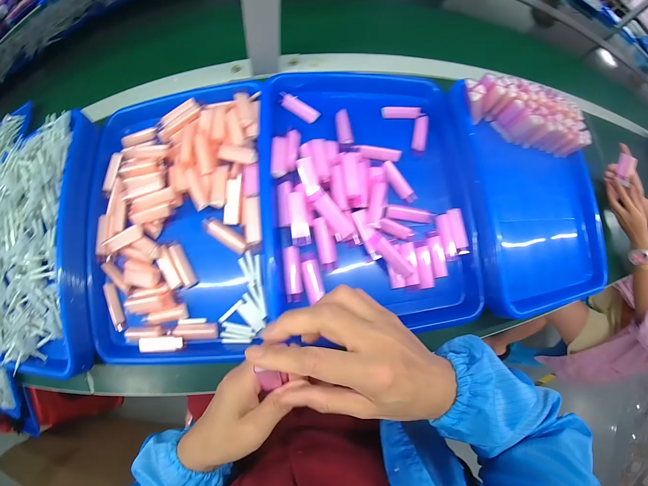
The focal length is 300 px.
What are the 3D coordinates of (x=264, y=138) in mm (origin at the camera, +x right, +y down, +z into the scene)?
(-71, -120, 322)

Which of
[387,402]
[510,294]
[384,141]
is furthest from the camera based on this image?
[384,141]

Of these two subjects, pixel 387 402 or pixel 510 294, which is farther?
pixel 510 294

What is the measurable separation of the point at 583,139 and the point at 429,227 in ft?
0.997

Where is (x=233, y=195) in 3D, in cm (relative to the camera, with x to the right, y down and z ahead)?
(-10.0, -5.2, 31.4)

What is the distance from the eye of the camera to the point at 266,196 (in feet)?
1.018

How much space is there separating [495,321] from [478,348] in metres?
0.135

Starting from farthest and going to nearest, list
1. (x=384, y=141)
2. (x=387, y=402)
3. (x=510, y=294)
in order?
(x=384, y=141) → (x=510, y=294) → (x=387, y=402)

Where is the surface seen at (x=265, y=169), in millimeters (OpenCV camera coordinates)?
(-65, -80, 314)

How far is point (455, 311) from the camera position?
1.070 feet

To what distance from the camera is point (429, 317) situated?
0.330 meters

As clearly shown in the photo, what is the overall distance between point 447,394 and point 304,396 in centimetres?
11.1

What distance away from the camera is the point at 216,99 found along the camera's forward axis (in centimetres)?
32.2

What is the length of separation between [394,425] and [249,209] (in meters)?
0.281

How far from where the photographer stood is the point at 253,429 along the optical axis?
194mm

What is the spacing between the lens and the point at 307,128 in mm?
349

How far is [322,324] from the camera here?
0.183 m

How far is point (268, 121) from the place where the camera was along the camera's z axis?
0.326m

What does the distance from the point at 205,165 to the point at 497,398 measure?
38.1 cm

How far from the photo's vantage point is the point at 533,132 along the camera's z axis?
0.311 metres

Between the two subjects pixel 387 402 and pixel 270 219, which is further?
pixel 270 219

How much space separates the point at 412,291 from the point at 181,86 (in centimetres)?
43.2

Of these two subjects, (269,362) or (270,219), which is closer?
(269,362)
